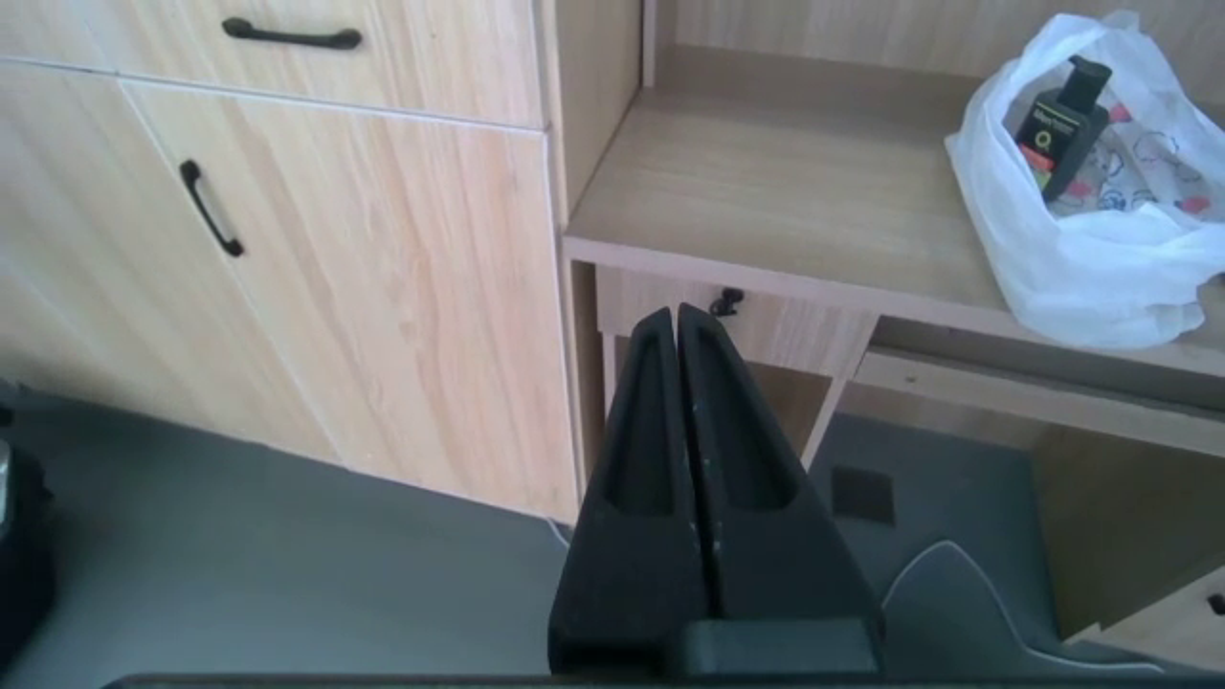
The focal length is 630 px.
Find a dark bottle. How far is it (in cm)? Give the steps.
Position in the image: (1065, 123)
Opposite edges: (1033, 107), (1091, 143)
Apparent size = √((1091 − 1033)² + (143 − 107)²) = 68 px
Actual size ≈ 5.5 cm
Distance = focal length × actual size ÷ apparent size = 630 × 5.5 ÷ 68 = 51.0 cm
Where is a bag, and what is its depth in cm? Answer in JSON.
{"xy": [1103, 259], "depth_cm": 42.1}
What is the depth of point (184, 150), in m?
0.564
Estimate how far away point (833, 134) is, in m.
0.637
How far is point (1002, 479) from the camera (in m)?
1.024
